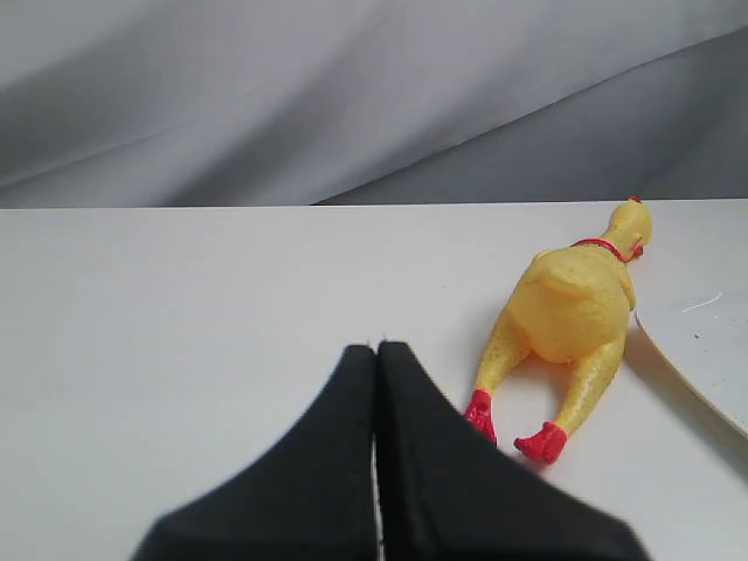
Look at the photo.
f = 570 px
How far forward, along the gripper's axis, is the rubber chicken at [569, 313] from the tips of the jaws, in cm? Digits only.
22.2
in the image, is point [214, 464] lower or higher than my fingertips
lower
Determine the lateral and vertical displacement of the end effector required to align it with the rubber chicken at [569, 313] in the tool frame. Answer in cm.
right: 12.1, then down: 8.8
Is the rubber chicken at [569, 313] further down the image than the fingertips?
no
